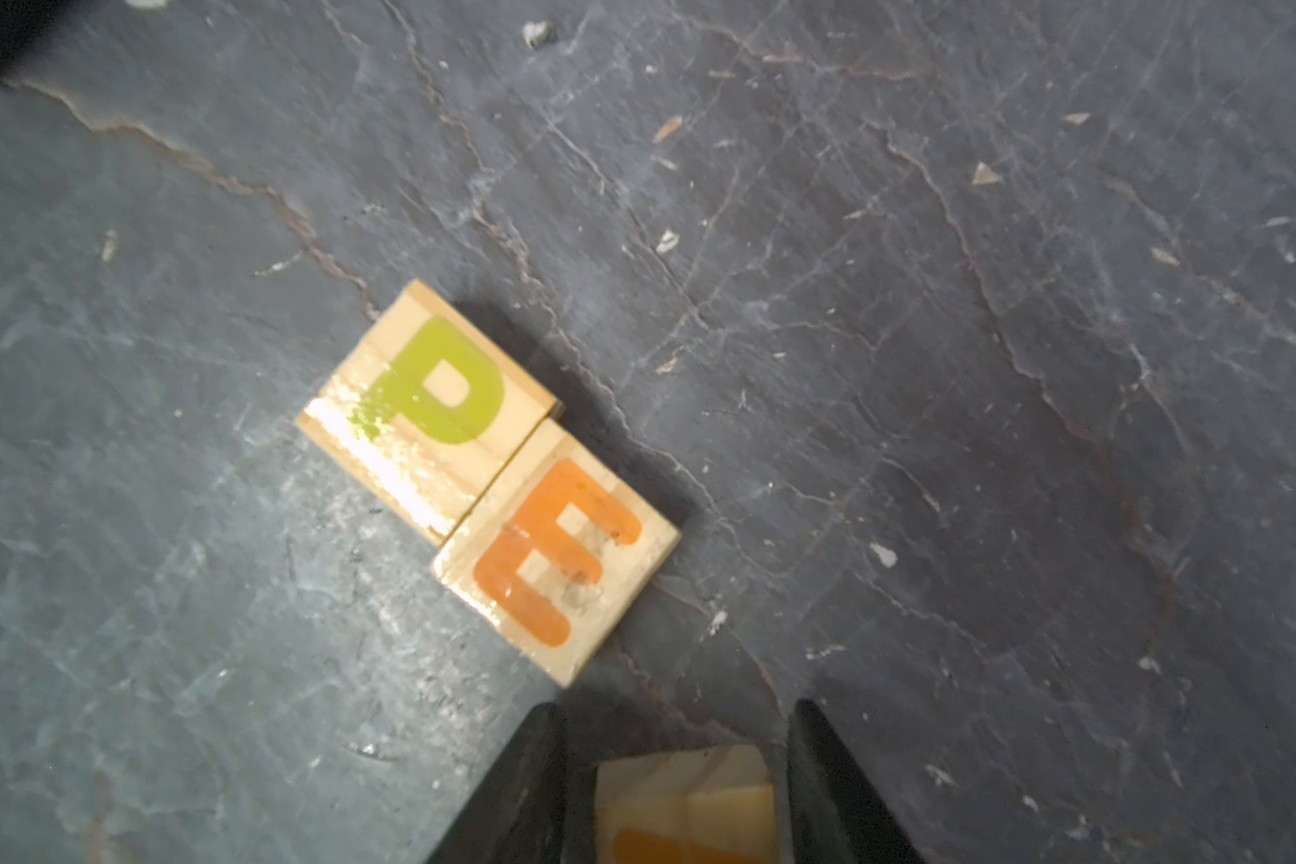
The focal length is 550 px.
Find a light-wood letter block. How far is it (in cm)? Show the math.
Position in the image: (682, 808)
Opposite edges: (598, 854), (777, 840)
Span in the image = sqrt((777 - 598)**2 + (854 - 840)**2) = 180 px
Actual span ~ 2.9 cm
Distance = focal length * actual span / span in the image = 550 * 2.9 / 180 = 8.9 cm
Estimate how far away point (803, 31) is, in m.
0.112
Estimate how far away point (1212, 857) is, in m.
0.108
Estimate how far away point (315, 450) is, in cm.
10.0
